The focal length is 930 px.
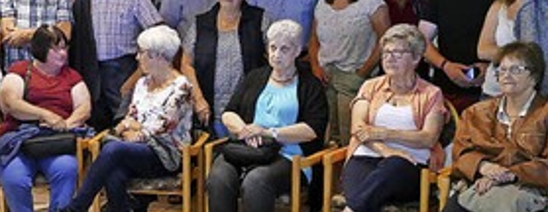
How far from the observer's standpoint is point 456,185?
139 inches

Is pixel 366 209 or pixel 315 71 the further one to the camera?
pixel 315 71

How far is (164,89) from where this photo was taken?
414cm

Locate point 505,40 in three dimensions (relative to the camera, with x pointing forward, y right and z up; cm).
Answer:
(398, 94, 27)

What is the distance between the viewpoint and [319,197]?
14.1ft

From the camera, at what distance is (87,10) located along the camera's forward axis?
456cm

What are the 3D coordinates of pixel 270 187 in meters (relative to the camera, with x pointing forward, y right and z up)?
(3.83, -0.02, -0.33)

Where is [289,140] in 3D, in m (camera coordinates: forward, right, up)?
(3.94, 0.06, -0.14)

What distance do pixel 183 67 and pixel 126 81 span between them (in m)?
0.33

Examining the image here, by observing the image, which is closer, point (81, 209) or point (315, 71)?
point (81, 209)

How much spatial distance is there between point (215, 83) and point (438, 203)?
49.5 inches

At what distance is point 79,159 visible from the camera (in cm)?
409

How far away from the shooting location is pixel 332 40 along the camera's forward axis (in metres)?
4.57

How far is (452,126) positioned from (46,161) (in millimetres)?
1748

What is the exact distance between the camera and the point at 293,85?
4042 millimetres

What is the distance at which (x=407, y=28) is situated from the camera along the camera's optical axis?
147 inches

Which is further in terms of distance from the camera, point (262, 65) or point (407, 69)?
point (262, 65)

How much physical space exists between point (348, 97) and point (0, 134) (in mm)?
1675

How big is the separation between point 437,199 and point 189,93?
116cm

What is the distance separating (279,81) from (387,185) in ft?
2.36

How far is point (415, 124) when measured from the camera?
3735mm
